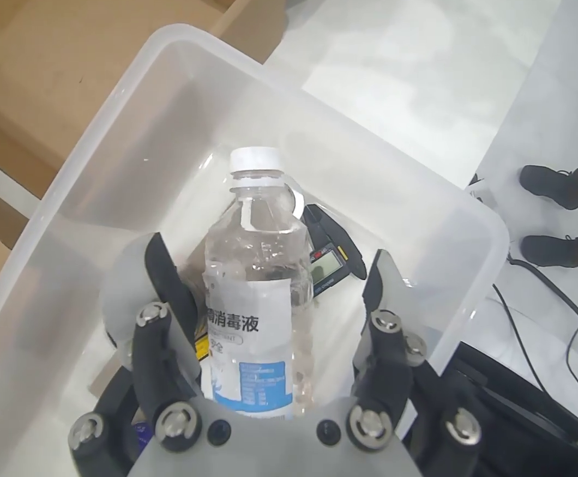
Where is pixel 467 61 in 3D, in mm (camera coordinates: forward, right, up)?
(237, 162, 161)

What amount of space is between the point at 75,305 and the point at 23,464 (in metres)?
0.18

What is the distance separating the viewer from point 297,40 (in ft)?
0.75

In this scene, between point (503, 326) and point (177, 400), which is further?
point (503, 326)

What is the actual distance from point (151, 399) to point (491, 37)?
370 millimetres

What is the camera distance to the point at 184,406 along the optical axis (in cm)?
5.8

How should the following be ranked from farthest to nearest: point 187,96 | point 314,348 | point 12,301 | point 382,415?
1. point 314,348
2. point 187,96
3. point 12,301
4. point 382,415

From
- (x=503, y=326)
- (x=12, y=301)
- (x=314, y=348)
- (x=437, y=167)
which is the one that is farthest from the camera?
(x=503, y=326)

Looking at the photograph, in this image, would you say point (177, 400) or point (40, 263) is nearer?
point (177, 400)

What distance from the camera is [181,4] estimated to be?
8.67 inches

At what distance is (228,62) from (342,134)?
0.207ft

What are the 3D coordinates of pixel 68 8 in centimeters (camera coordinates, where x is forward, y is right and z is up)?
(21.5, -20.2, 21.3)

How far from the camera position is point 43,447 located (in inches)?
7.20

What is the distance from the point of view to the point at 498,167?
3.235ft

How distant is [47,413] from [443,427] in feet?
0.94

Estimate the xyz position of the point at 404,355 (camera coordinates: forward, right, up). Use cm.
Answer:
(8.1, 3.6, -3.6)

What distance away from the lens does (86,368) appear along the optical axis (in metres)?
0.19

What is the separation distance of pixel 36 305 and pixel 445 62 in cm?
35.2

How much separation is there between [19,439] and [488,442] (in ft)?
2.78

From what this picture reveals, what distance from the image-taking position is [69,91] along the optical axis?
209mm

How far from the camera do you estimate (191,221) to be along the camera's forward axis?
20.8 cm

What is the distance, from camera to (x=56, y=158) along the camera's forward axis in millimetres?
203
